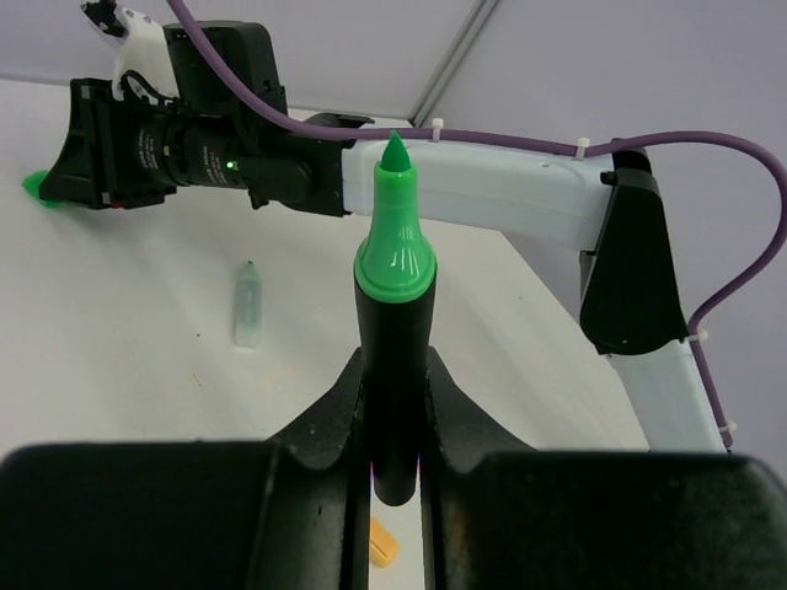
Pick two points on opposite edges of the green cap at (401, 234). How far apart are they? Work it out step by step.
True span ≈ 2.5 cm
Opposite edges: (387, 301), (416, 168)
Span in pixels = √((416 − 387)² + (301 − 168)²) = 136 px
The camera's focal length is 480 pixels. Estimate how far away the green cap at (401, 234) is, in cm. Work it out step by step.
Distance from the camera = focal length × true span ÷ span in pixels = 480 × 2.5 ÷ 136 = 8.8 cm
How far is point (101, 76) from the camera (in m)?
0.584
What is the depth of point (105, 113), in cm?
36.3
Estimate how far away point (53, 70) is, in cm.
54.9
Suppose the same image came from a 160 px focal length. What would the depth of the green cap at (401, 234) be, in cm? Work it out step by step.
Distance from the camera = focal length × true span ÷ span in pixels = 160 × 2.5 ÷ 136 = 2.9 cm
